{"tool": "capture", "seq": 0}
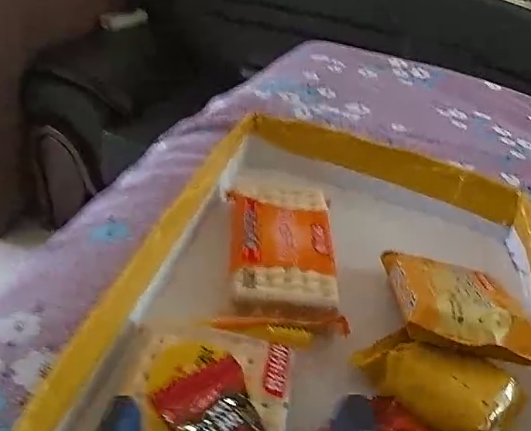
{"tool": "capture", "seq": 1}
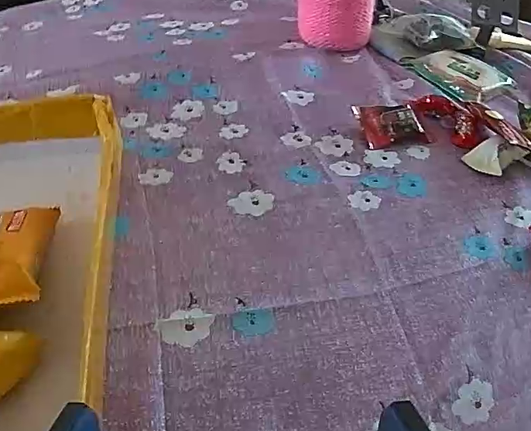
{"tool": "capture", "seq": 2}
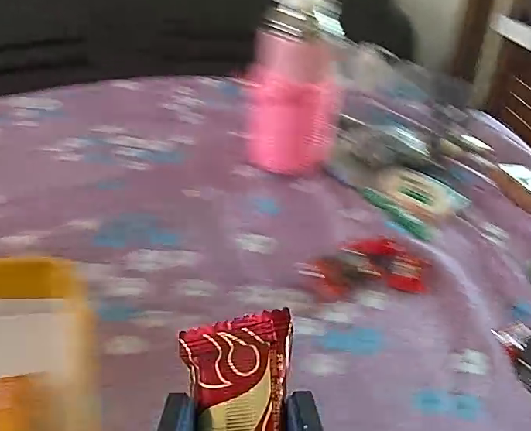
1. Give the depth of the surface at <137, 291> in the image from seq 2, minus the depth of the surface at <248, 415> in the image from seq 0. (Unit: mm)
174 millimeters
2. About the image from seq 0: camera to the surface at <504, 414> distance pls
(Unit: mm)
approximately 177 millimeters
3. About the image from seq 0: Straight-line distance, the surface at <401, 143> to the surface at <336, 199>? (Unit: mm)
approximately 147 millimeters
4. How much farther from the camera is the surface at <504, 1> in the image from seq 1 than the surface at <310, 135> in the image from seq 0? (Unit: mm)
89 millimeters
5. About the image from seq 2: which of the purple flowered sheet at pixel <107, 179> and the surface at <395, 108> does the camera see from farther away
the surface at <395, 108>
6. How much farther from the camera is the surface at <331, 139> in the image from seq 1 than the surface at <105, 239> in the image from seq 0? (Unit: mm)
75 millimeters
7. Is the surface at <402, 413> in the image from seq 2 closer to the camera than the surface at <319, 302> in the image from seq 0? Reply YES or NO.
NO
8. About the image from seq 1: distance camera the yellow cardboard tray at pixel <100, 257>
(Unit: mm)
approximately 194 millimeters
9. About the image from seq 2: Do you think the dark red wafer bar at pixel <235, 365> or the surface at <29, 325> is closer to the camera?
the dark red wafer bar at pixel <235, 365>
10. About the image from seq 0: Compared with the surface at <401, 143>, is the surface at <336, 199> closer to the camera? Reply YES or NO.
YES
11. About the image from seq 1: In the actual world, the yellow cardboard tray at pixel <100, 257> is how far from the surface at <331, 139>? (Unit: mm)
approximately 199 millimeters
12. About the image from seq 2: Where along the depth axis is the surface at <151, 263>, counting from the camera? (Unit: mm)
approximately 355 millimeters
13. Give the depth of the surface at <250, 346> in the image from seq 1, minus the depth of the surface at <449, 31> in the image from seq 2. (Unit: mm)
-1566 millimeters
